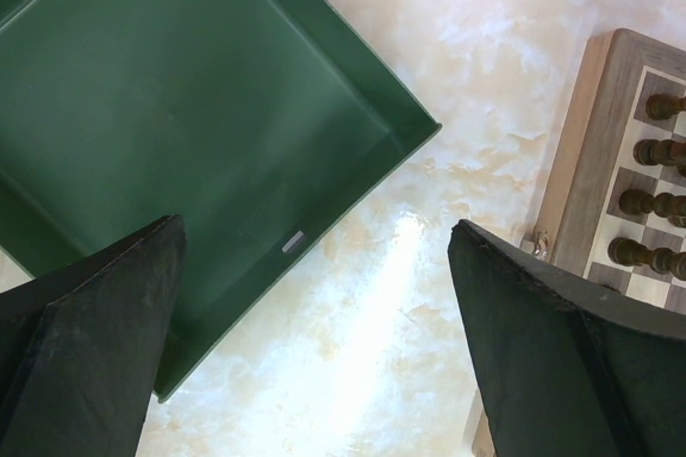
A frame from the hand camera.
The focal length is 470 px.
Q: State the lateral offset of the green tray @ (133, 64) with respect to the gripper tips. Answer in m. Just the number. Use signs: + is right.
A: -0.101
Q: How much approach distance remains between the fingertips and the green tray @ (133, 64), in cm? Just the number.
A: 13.0
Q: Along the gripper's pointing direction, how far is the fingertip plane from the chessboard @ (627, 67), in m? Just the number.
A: 0.152
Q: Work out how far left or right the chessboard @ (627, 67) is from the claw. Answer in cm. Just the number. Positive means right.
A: 19.2
